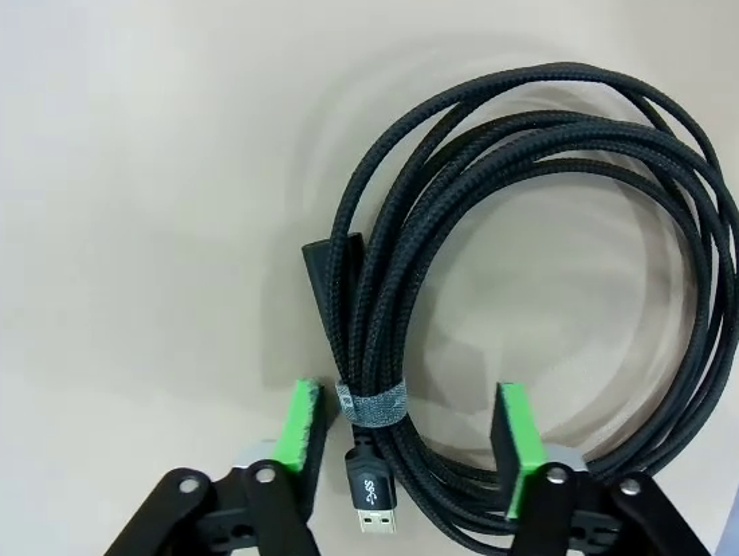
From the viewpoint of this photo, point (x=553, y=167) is 13.3 cm away.
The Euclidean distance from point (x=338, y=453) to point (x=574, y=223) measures 11.1 cm.
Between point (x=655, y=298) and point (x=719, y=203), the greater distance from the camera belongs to point (x=655, y=298).
